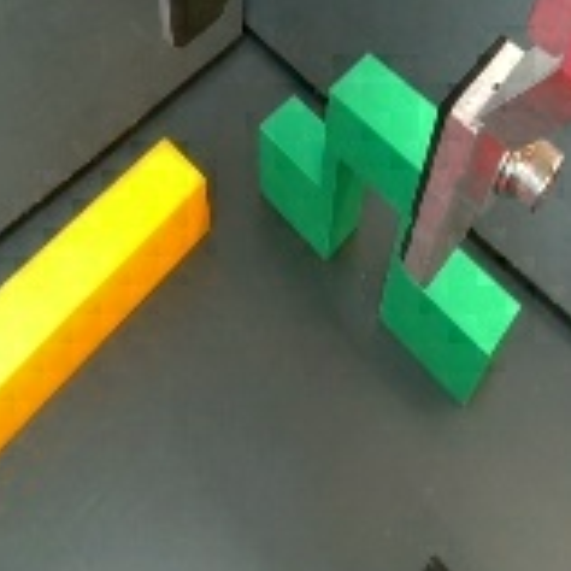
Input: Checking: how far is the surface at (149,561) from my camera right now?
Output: 27.5 centimetres
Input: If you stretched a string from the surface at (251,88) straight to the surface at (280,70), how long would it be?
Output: 2.7 centimetres
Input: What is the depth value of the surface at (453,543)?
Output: 28.5 centimetres
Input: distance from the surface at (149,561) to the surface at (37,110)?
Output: 21.5 centimetres
